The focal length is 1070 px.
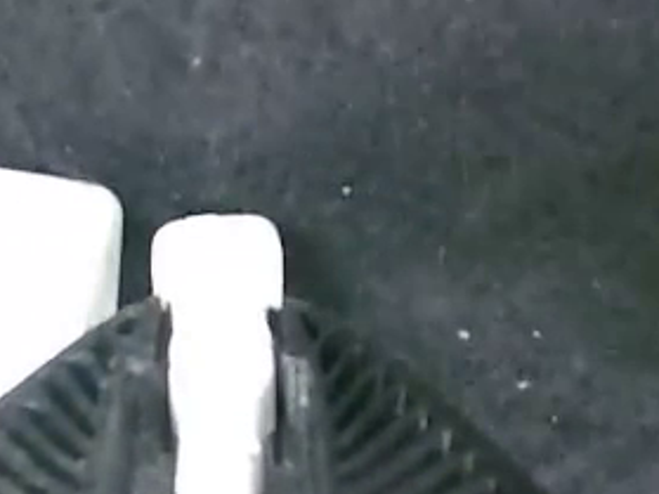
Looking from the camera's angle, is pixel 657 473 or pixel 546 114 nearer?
pixel 546 114

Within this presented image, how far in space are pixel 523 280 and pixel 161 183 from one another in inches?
1.80

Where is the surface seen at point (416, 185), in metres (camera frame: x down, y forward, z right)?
(-0.007, 0.127, 0.010)

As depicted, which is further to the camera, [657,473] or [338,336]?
[657,473]

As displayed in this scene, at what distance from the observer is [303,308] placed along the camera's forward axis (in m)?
0.126

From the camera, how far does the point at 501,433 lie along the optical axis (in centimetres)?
14.5

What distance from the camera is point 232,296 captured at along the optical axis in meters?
0.123

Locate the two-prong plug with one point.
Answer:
(218, 400)

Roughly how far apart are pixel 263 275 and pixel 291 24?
0.029m

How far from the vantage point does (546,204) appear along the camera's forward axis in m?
0.128

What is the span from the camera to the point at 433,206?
129 mm

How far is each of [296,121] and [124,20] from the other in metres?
0.023

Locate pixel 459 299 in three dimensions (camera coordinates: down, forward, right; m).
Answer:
(0.006, 0.135, 0.016)

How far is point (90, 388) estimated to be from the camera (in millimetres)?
110

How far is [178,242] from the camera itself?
124 millimetres

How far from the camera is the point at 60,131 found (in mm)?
125

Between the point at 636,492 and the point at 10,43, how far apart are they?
0.100m
